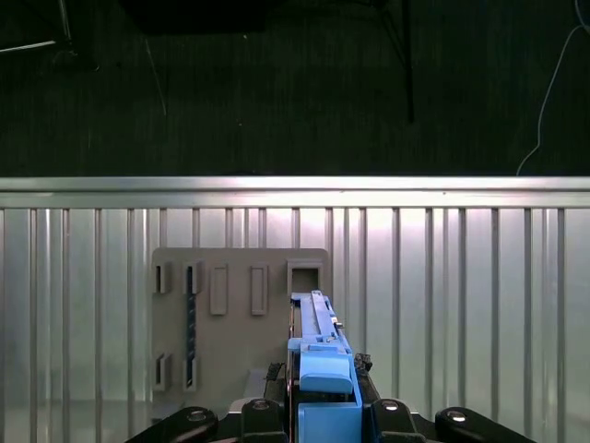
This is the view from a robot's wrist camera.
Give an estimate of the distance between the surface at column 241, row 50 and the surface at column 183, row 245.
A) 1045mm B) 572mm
A
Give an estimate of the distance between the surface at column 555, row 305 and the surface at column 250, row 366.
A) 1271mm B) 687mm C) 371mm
C
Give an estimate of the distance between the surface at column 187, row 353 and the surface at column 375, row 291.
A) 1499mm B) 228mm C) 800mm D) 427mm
B
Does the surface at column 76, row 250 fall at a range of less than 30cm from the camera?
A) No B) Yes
A
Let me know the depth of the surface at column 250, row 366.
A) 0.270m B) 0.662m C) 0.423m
C
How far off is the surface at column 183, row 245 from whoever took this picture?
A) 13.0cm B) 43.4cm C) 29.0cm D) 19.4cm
B
